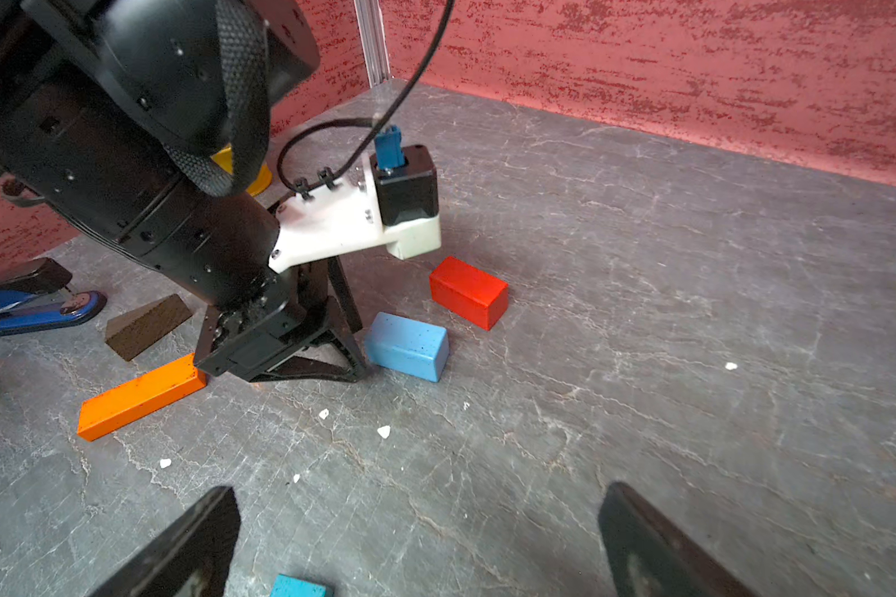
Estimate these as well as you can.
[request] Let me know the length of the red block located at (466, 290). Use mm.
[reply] about 65 mm
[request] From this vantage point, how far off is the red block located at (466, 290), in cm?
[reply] about 30.0 cm
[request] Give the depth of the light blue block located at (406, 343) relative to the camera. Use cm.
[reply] about 27.4 cm
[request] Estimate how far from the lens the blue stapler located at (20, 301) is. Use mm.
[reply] about 375 mm
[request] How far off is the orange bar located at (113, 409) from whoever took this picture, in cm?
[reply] about 29.0 cm
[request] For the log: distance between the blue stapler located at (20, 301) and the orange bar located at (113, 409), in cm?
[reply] about 19.7 cm
